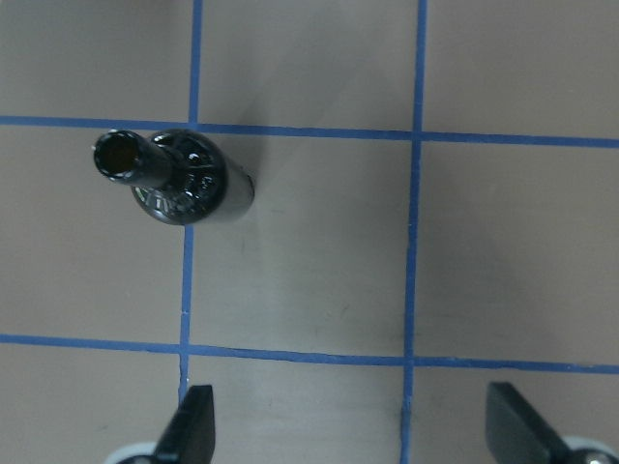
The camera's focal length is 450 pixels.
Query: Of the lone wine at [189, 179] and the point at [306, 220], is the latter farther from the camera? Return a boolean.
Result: True
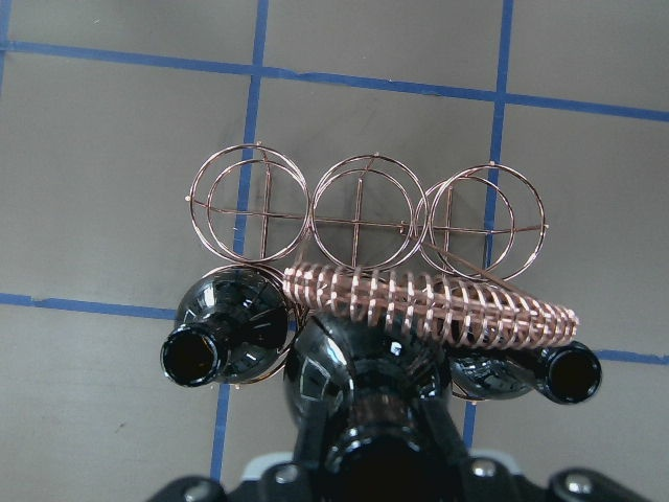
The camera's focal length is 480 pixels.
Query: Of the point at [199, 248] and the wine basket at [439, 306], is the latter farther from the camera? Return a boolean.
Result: False
